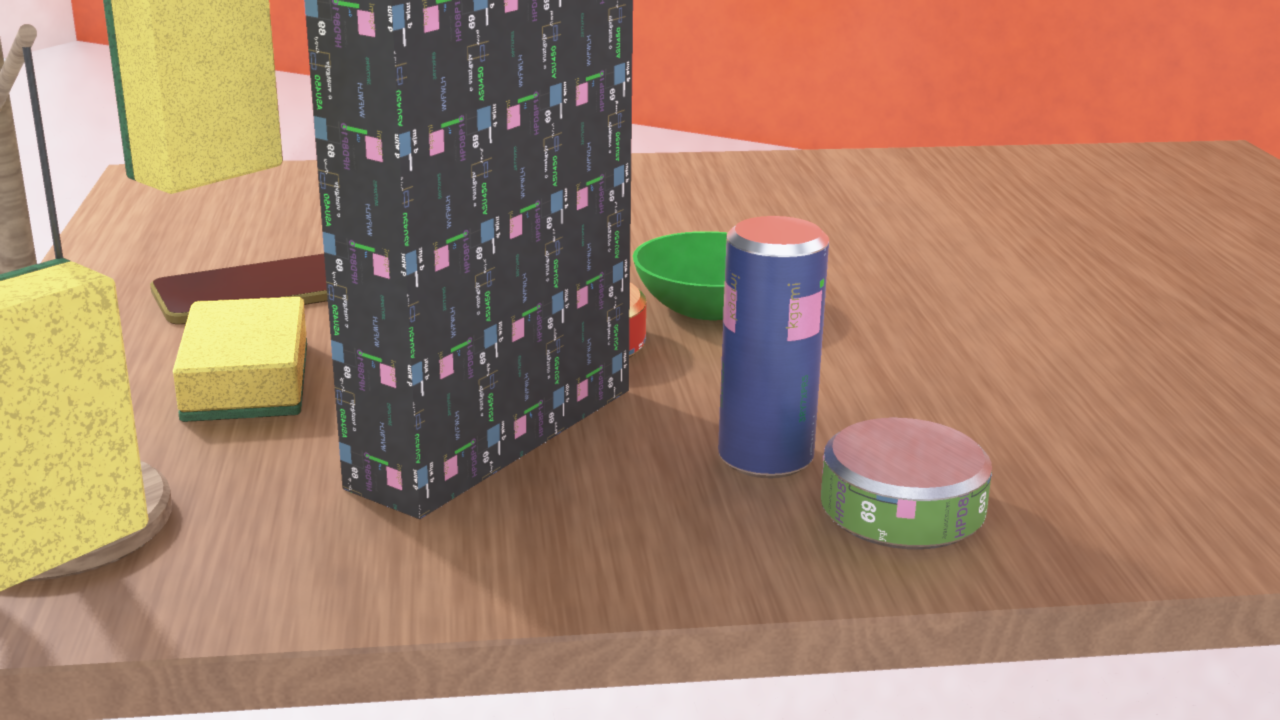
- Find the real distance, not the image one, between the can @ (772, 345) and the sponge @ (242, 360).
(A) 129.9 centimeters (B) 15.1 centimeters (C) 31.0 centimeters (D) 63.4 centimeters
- C
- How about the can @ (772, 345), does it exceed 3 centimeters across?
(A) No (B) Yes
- B
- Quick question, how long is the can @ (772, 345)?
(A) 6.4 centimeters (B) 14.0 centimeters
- B
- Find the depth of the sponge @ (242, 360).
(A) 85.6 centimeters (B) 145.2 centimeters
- A
